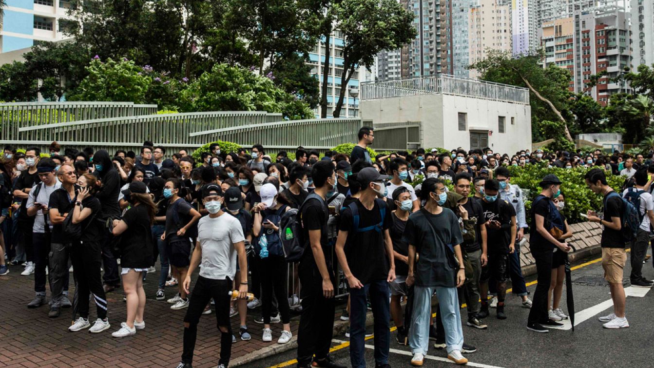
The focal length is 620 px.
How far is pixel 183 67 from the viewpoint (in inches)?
1419

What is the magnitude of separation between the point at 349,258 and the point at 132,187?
9.22ft

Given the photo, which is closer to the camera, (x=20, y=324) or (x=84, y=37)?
(x=20, y=324)

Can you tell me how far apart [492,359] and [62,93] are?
45.0 m

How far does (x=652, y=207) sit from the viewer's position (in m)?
10.5

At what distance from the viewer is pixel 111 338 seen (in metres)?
7.09

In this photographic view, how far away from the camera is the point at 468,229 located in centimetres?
742

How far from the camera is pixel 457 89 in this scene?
31921 millimetres

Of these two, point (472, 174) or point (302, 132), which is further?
point (302, 132)

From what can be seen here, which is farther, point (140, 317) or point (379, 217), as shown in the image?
point (140, 317)

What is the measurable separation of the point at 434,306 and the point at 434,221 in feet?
8.54

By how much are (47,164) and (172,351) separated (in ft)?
11.3

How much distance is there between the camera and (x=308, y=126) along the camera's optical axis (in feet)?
83.6

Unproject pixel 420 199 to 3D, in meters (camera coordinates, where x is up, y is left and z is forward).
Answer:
(-0.17, -1.06, 7.05)

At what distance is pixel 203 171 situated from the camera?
8.06 meters

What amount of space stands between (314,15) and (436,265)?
2693 cm

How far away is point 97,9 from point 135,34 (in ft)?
12.4

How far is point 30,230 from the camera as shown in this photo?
9847 millimetres

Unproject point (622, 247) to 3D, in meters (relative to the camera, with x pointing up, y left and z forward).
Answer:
(-0.79, -3.69, 7.77)

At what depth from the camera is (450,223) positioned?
20.9ft

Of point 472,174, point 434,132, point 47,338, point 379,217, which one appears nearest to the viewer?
point 379,217

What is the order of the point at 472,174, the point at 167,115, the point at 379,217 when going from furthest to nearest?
the point at 167,115, the point at 472,174, the point at 379,217

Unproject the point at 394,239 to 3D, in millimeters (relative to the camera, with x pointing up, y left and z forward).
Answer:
(-638, -770, 7118)
